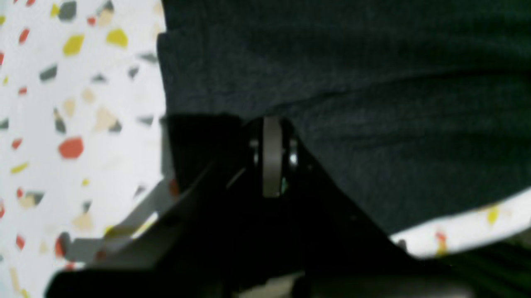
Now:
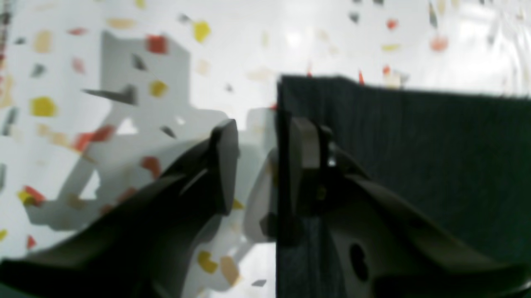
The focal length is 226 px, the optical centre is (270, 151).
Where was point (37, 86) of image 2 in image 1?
out of view
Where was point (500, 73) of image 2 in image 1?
out of view
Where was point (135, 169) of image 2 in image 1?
out of view
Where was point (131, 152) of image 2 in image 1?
out of view
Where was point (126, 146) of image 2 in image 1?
out of view
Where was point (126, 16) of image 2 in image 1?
out of view
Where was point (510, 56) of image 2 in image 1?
out of view
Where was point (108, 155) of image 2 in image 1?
out of view
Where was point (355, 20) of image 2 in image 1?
out of view
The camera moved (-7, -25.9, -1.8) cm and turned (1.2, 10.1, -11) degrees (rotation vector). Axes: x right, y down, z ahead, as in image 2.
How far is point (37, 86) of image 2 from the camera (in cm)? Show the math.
Same point in image 1: out of view, so can't triangulate
Depth ≈ 10.9 cm
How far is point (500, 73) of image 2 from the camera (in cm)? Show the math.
Same point in image 1: out of view, so can't triangulate
Depth ≈ 14.1 cm
